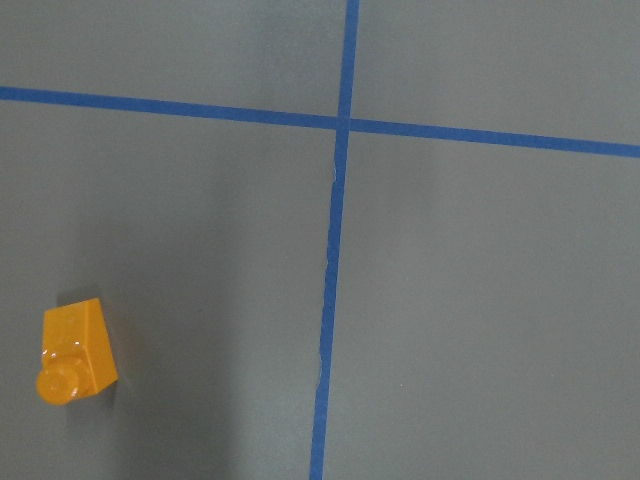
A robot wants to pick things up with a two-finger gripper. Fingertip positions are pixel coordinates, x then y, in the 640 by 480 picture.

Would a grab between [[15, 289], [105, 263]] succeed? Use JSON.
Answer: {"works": false, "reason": "misses"}

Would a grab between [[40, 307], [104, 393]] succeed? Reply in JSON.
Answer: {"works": false, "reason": "slips"}

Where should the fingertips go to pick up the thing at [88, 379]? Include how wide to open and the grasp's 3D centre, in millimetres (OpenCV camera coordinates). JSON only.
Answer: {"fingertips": [[33, 360], [110, 340]], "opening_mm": 53, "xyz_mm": [-171, 77, 317]}

